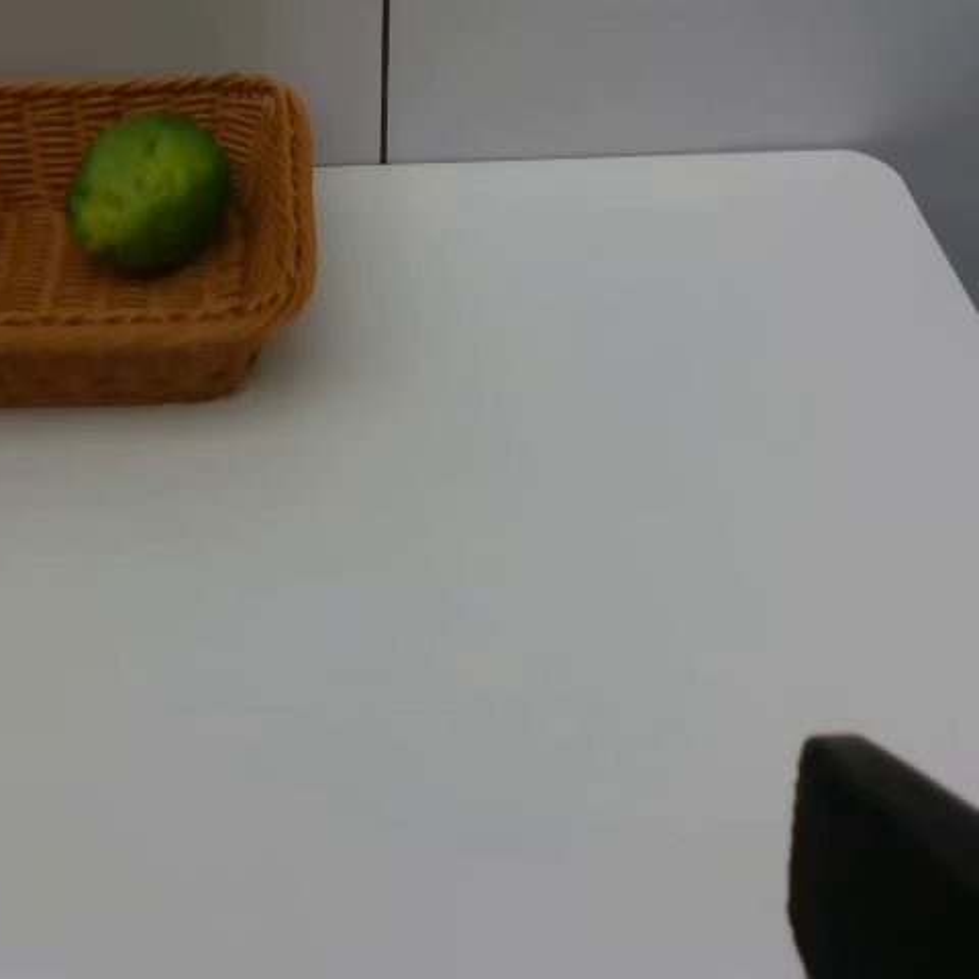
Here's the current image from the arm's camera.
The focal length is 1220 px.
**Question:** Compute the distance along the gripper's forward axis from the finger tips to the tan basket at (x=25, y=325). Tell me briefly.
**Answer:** The approach-axis offset between the TCP and the tan basket at (x=25, y=325) is 15.0 inches.

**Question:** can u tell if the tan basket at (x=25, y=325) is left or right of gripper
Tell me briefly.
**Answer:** To center on the tan basket at (x=25, y=325), the arm must translate left.

